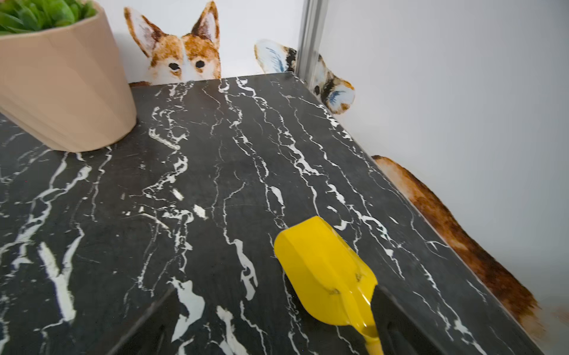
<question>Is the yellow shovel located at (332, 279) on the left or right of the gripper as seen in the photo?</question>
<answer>right</answer>
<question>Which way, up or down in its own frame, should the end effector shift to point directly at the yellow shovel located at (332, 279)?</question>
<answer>down</answer>
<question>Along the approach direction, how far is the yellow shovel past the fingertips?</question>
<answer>4.5 cm</answer>
